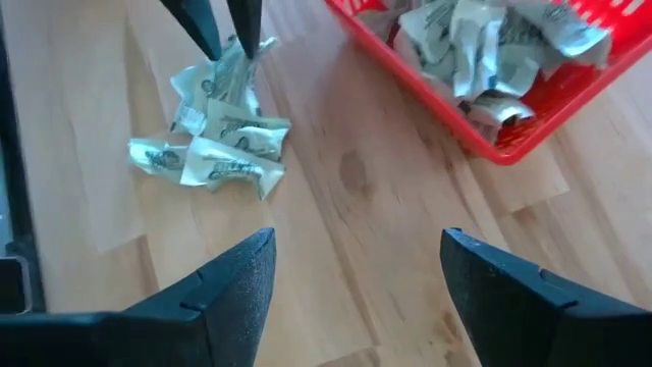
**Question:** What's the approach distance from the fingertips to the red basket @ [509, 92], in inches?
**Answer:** ~3.0 inches

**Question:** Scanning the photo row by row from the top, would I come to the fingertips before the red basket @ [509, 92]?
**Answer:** no

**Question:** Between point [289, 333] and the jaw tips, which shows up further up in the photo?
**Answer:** the jaw tips

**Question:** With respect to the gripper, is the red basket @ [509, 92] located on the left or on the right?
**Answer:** right

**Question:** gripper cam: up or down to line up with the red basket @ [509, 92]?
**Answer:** up

